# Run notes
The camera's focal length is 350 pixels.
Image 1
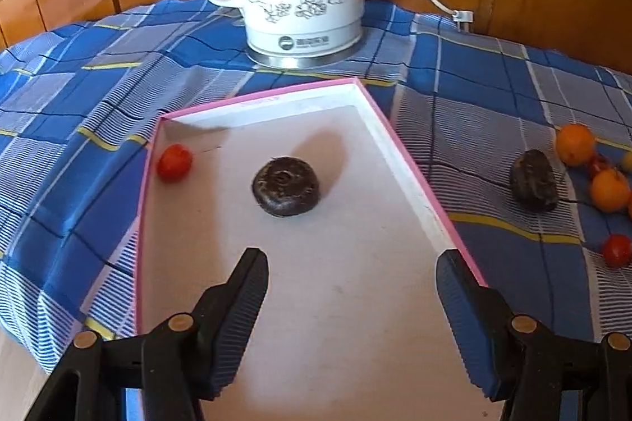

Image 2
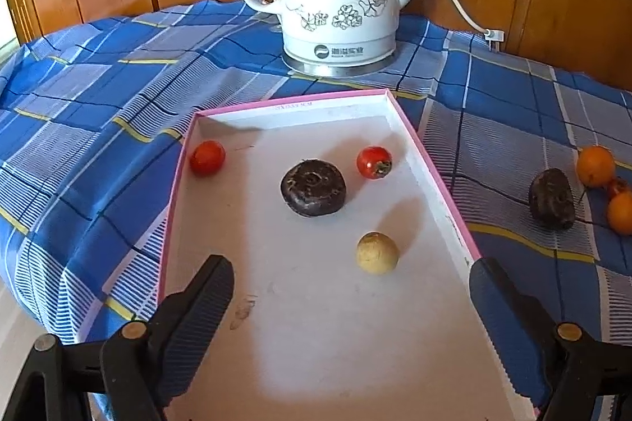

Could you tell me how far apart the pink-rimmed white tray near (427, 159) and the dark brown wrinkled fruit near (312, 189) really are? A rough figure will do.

9 cm

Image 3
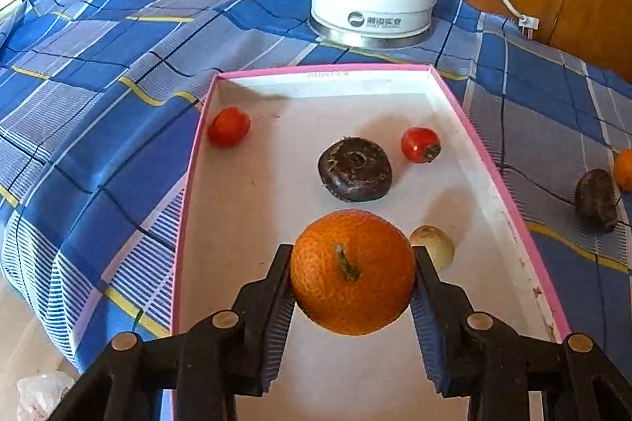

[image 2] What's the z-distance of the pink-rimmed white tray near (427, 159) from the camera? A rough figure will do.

25 cm

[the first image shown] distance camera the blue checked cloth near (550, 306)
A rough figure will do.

18 cm

